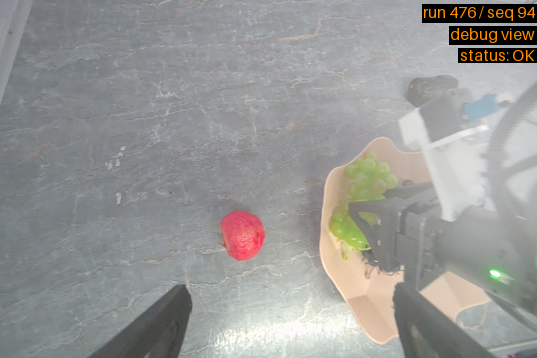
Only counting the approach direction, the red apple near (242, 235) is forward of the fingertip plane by 13cm.
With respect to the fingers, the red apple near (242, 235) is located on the left.
